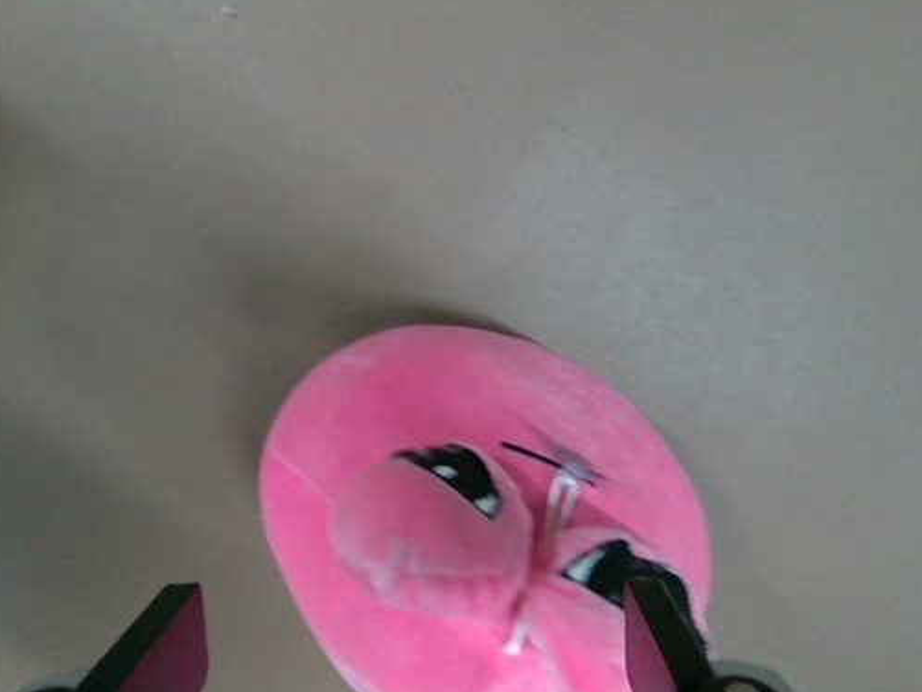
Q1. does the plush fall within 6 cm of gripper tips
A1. Yes.

